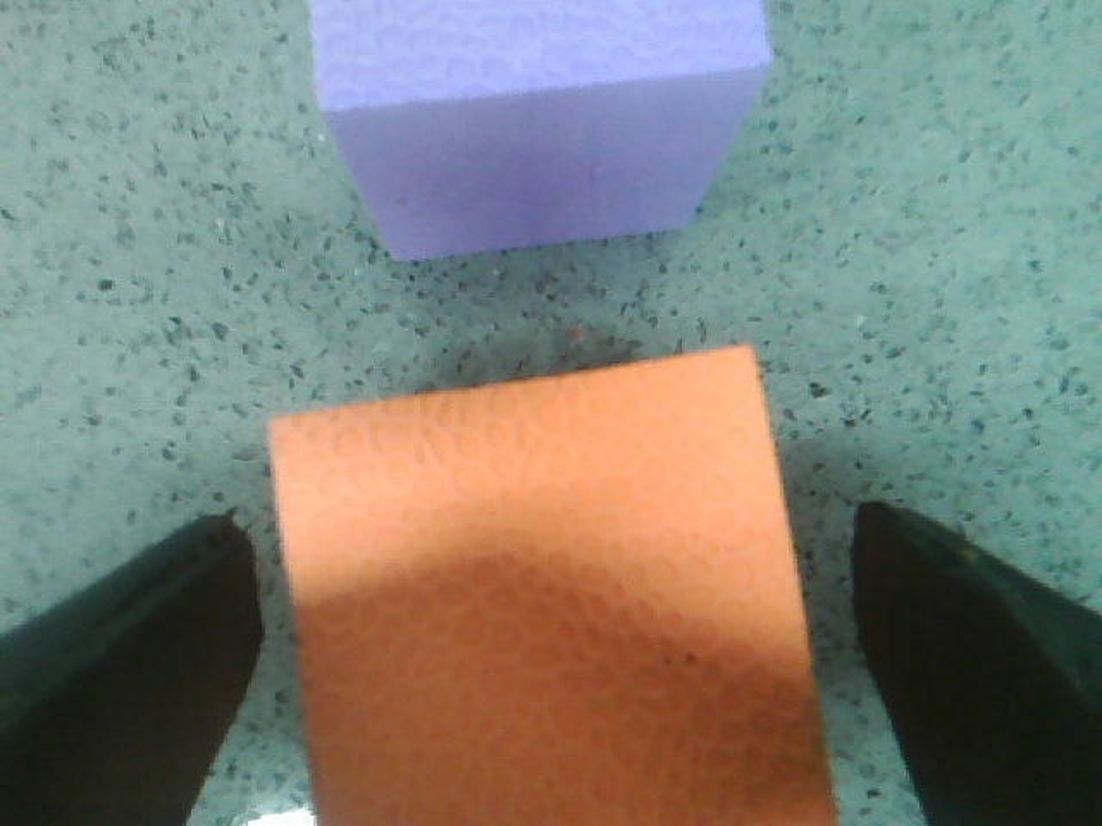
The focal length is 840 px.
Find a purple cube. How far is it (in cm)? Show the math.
Pixel: (500, 124)
Endpoints: (333, 129), (736, 129)
Apparent size = 736 - 333 = 403 px
Actual size ≈ 5.9 cm
Depth = focal length × actual size / apparent size = 840 × 5.9 / 403 = 12.3 cm
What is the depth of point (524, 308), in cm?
16.6
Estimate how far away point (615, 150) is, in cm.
12.9
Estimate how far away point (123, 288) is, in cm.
16.4
